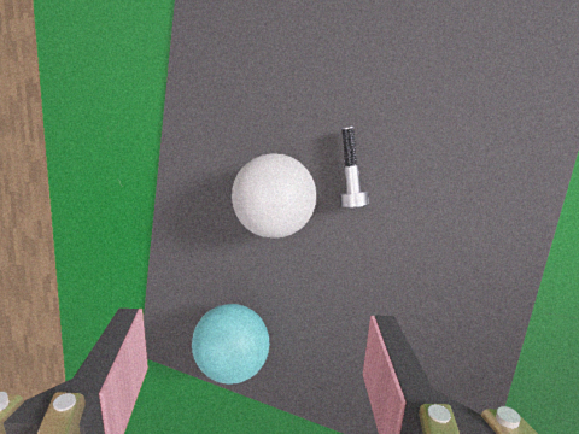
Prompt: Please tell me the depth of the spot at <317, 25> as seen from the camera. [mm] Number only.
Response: 307

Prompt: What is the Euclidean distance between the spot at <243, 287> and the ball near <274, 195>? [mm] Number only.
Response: 107

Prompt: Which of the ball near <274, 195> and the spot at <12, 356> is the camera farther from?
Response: spot at <12, 356>

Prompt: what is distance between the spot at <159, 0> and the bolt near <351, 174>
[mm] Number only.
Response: 204

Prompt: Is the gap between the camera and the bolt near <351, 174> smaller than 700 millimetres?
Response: yes

